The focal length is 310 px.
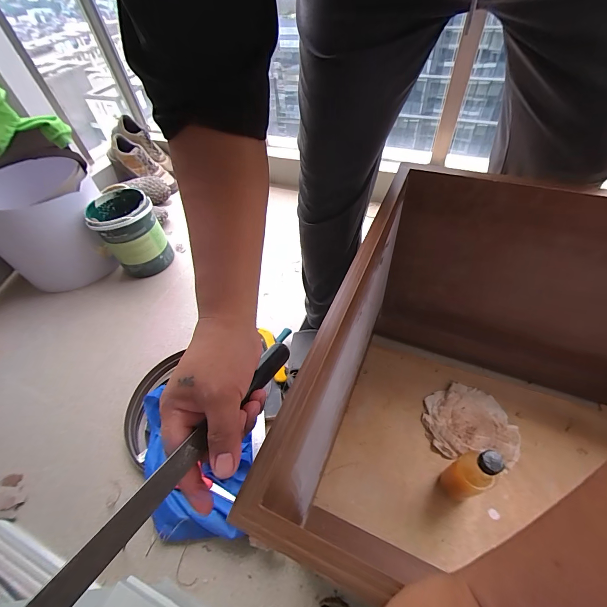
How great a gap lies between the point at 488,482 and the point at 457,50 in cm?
100.6

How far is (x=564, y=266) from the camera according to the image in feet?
1.731

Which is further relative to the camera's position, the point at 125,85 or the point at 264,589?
the point at 125,85

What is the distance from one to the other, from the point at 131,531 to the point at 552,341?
0.763 metres

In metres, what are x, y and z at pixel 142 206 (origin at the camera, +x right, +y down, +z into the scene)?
(-0.448, -0.269, 0.862)

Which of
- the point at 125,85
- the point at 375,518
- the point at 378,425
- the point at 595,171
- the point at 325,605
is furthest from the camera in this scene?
the point at 125,85

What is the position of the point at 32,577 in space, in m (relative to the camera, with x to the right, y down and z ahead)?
(-0.448, 0.453, 0.512)

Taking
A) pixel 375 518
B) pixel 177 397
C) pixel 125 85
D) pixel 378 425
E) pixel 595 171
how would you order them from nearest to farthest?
1. pixel 177 397
2. pixel 595 171
3. pixel 375 518
4. pixel 378 425
5. pixel 125 85

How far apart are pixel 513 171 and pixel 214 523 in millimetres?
798

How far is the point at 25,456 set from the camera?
669 mm

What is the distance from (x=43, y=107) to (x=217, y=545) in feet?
4.226

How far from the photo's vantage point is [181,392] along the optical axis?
0.243m

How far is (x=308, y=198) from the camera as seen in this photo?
1.764 ft

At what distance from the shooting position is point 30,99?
921 millimetres

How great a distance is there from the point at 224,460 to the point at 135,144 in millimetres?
1326

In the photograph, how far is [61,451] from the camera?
26.22 inches

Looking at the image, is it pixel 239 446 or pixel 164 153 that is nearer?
pixel 239 446

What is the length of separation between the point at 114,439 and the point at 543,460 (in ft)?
2.879

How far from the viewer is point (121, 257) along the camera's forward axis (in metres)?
0.916

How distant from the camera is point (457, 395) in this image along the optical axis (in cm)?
67.7

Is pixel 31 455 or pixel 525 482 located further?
pixel 31 455

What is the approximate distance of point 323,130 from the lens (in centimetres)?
44.8

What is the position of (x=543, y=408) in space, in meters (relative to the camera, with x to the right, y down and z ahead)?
(0.512, 0.223, 0.660)
